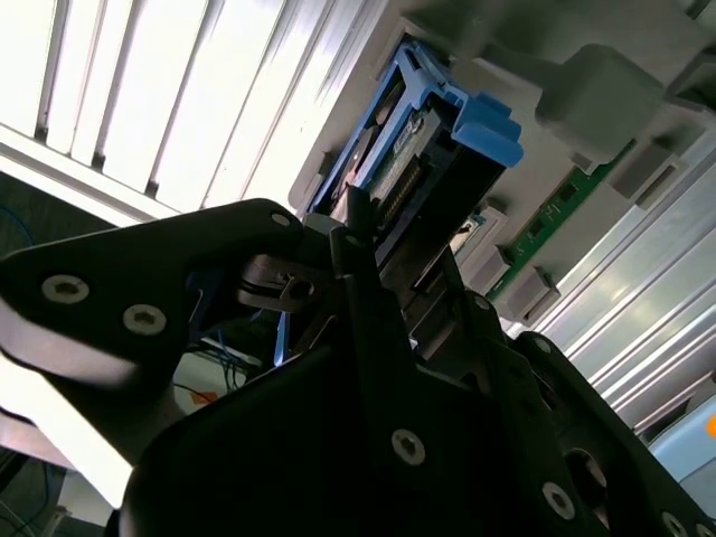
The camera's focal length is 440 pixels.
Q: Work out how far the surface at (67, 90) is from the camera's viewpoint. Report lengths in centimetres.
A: ~28.6 centimetres
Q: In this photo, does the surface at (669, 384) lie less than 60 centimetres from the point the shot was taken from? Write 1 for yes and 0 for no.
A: 1
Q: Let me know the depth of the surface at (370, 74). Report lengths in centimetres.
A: ~26.4 centimetres
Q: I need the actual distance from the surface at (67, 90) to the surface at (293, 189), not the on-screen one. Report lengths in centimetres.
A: ~15.9 centimetres
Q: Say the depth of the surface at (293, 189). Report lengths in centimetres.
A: ~30.7 centimetres
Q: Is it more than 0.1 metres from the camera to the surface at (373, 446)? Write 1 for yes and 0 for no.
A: 0
